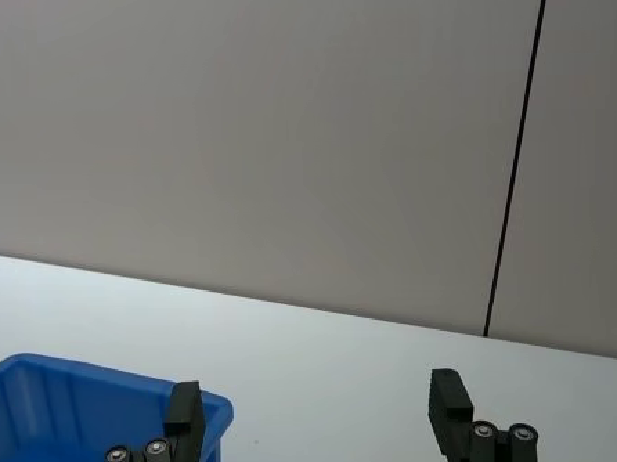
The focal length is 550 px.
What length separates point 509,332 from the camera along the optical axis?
570 millimetres

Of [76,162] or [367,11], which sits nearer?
[367,11]

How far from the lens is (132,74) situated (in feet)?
1.963

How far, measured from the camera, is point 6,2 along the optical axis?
0.607 meters

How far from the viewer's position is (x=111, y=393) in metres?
0.373

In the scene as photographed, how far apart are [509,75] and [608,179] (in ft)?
0.422

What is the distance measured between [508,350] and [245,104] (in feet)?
1.211

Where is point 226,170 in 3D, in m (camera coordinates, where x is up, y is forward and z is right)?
(0.066, 0.605, -0.091)

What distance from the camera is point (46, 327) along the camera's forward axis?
0.569 meters

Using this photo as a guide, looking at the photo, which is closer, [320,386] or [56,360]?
[56,360]

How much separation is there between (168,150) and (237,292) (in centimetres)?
18.5

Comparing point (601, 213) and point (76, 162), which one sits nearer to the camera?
point (601, 213)

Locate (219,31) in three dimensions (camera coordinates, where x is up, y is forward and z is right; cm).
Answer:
(20.1, 55.5, -9.0)

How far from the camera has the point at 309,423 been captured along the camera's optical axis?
44.0cm

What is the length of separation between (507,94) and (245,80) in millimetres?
254

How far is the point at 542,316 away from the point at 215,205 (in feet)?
1.218

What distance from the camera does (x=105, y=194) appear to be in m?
0.662

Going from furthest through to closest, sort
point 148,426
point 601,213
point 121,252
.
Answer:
point 121,252 → point 601,213 → point 148,426

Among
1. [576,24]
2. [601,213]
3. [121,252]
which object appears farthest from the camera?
[121,252]

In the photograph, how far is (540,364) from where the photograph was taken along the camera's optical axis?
0.527 m

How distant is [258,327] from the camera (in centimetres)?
57.9

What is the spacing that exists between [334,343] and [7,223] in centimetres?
47.6

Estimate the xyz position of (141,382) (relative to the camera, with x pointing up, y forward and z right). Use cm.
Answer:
(-10.4, 36.9, -11.5)
